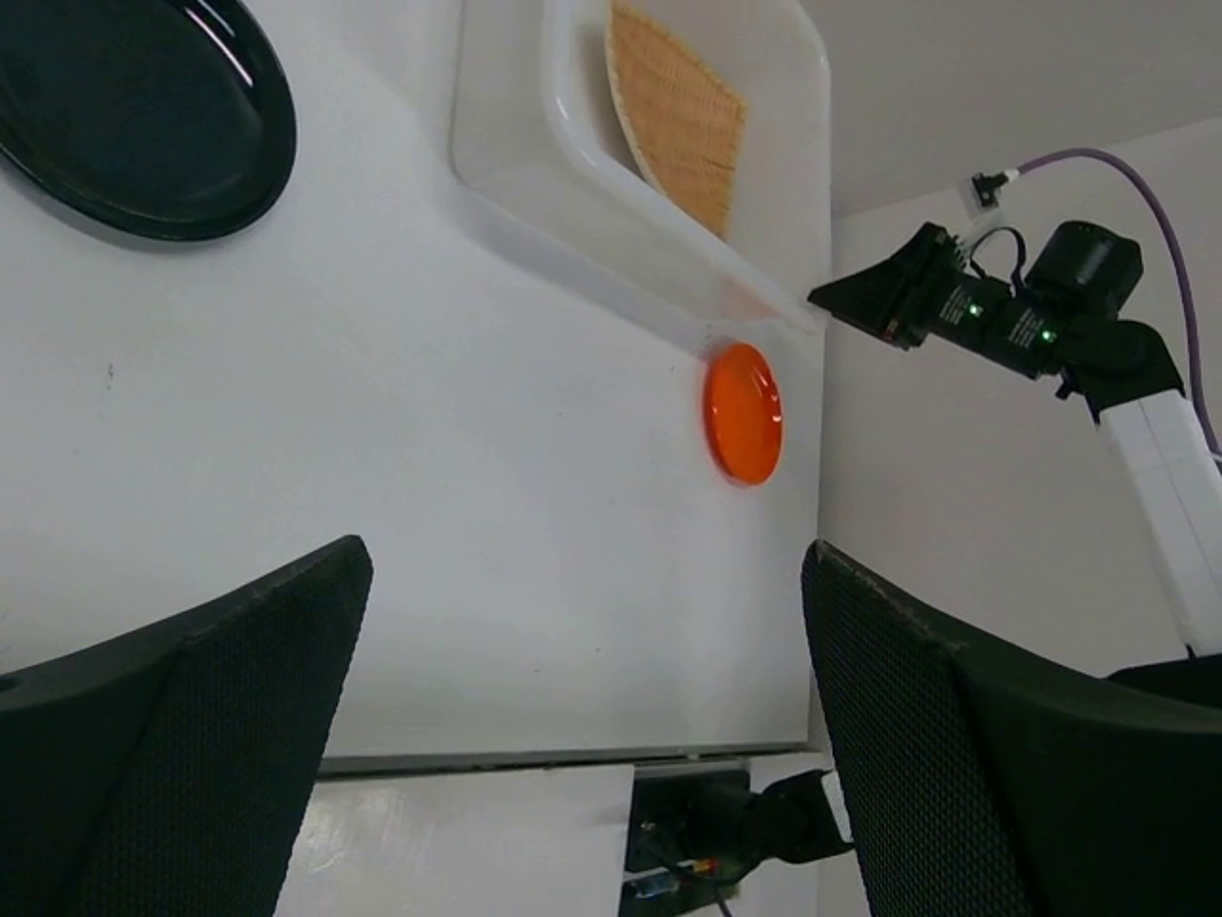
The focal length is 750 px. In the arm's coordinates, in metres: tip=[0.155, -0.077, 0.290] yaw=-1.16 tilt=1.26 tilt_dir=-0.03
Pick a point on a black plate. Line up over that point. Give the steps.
Black plate: at (146, 109)
Where the gripper would land: (74, 562)
Error right in the picture ~ 0.002 m
Error up in the picture ~ 0.208 m
Picture right, in the arm's axes = (cos(yaw), sin(yaw)) = (cos(-1.16), sin(-1.16)) = (0.399, -0.917)
Picture up, in the arm's axes = (-sin(yaw), cos(yaw)) = (0.917, 0.399)
Move = error right * picture right + error up * picture up = 0.002 * (0.399, -0.917) + 0.208 * (0.917, 0.399) = (0.192, 0.081) m
Target = tip + move = (0.155, -0.077) + (0.192, 0.081) = (0.347, 0.004) m
Length of the move = sqrt(0.192**2 + 0.081**2) = 0.208 m
Already lined up (within 0.02 m)? 0.208 >= 0.02, so no
